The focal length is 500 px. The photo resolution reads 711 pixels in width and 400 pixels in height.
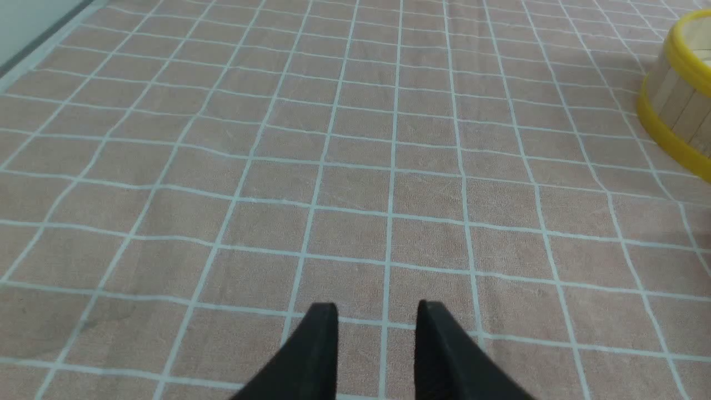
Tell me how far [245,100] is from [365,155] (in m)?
0.111

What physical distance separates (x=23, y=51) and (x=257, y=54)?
7.64 inches

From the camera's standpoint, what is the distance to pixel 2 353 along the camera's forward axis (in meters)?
0.226

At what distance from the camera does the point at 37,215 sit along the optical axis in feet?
0.942

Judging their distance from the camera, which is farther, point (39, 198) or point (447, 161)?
point (447, 161)

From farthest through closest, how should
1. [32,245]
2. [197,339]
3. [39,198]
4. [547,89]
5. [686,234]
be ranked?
[547,89], [686,234], [39,198], [32,245], [197,339]

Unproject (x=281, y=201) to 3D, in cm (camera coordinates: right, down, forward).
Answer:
(-4.8, -0.3, 31.2)

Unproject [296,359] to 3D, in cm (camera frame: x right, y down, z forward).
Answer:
(-1.1, 2.7, 8.7)

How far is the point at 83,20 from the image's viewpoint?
465 millimetres

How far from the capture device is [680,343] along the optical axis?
263mm

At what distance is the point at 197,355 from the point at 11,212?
0.150 m

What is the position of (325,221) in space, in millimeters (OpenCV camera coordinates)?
(-20, 9, 302)

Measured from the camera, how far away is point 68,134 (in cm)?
34.2

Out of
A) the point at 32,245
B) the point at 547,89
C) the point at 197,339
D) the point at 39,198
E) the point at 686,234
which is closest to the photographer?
the point at 197,339

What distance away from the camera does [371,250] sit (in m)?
0.290

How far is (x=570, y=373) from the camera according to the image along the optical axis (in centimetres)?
24.5

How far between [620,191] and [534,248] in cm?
9.6

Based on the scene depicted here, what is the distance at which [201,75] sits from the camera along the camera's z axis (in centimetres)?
41.1

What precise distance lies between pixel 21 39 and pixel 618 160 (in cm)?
49.6

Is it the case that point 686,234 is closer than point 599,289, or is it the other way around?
point 599,289

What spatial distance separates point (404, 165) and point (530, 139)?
109 mm

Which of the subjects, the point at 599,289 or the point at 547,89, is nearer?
the point at 599,289

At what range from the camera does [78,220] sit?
28.8 centimetres
